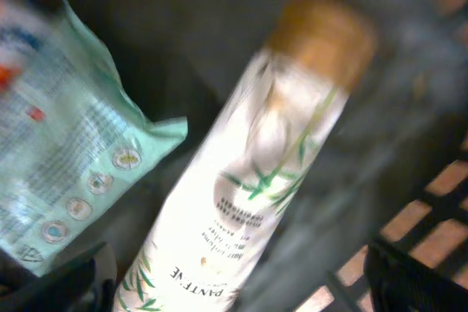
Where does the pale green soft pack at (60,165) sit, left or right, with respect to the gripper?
left

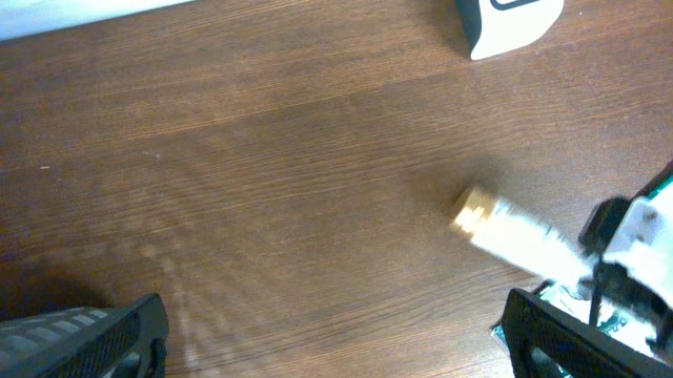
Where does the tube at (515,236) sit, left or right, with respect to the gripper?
right

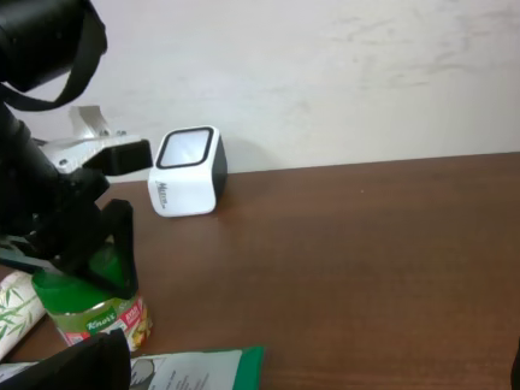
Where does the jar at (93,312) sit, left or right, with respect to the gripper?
left

